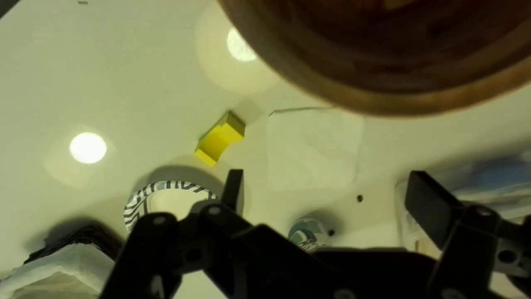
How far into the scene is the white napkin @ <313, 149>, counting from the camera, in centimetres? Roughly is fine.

Approx. 41 cm.

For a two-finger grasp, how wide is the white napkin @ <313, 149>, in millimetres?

Approx. 124 mm.

